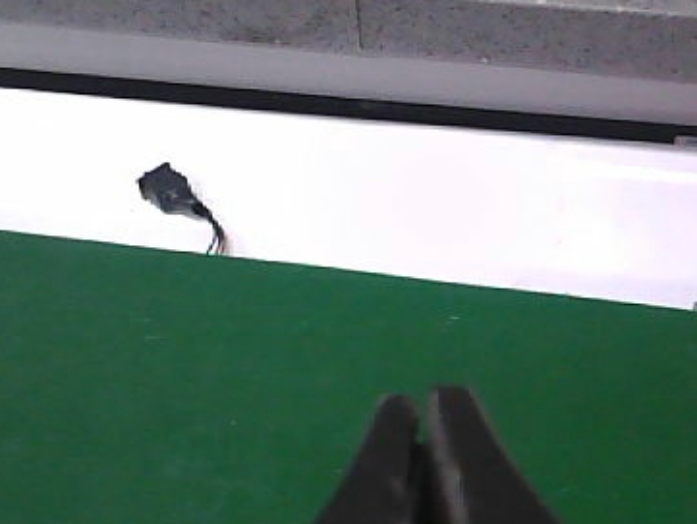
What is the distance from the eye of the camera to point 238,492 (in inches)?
13.19

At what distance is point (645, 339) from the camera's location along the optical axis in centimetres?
36.1

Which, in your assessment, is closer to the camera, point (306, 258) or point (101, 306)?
point (101, 306)

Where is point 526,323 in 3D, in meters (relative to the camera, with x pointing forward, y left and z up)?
(0.369, -0.069, -0.024)

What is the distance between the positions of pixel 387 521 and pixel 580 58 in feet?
1.430

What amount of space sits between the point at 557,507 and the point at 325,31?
0.289 meters

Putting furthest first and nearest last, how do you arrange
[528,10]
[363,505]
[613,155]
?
[613,155]
[528,10]
[363,505]

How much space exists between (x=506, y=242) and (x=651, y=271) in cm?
7.4

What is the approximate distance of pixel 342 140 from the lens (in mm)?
549

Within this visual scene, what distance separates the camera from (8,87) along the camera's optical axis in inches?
23.93

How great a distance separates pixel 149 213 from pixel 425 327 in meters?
0.211

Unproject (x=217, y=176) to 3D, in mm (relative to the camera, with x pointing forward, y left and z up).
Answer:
(538, 73, 48)

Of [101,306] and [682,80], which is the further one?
[682,80]

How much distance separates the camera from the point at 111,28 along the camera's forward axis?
53.8 cm

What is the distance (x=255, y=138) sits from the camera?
21.88 inches

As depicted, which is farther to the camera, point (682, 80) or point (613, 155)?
point (613, 155)

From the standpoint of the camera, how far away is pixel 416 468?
0.093 meters

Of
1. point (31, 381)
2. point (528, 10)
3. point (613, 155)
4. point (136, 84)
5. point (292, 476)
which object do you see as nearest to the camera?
point (292, 476)

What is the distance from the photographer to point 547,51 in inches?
19.06

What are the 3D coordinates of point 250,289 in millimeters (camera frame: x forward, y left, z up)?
(391, 40, -11)

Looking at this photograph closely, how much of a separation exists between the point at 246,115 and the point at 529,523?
0.506 m

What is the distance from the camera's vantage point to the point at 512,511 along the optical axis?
0.084 m

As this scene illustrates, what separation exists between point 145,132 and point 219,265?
195mm
